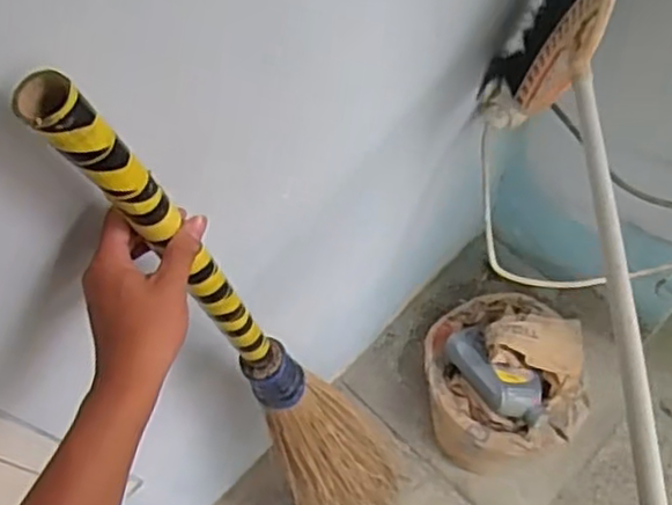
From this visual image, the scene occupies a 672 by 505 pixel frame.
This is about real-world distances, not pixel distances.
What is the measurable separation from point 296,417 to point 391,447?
0.565 metres

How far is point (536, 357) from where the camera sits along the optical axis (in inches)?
56.11

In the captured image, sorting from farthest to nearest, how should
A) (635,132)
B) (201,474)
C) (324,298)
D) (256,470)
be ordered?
(256,470)
(201,474)
(324,298)
(635,132)

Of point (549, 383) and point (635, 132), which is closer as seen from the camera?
point (635, 132)

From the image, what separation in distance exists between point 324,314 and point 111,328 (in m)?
0.682

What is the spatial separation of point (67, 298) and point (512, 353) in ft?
3.118

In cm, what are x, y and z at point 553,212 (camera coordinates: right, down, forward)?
(43.1, -7.9, 153.6)

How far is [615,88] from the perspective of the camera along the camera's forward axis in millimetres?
1023

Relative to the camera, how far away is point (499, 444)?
1.412 m

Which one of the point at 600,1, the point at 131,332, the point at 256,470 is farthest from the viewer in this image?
the point at 256,470

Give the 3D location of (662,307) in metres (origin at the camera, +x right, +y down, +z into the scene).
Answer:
(0.626, 0.106, 1.490)

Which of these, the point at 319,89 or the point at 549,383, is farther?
the point at 549,383

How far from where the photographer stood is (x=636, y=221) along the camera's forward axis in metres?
1.293

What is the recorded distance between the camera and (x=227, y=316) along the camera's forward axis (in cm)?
74.9

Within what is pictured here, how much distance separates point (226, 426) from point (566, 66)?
77.8 centimetres

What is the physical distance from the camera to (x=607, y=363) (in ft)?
5.210

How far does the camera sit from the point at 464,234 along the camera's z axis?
159.8 cm

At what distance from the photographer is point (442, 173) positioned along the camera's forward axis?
1.216 metres

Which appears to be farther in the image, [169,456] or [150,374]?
[169,456]

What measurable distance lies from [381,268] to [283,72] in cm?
56.0

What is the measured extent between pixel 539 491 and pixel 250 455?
0.565 m

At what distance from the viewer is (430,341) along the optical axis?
1535 millimetres

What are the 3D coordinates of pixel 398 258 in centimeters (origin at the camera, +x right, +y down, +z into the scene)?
(10.8, 1.1, 133.2)
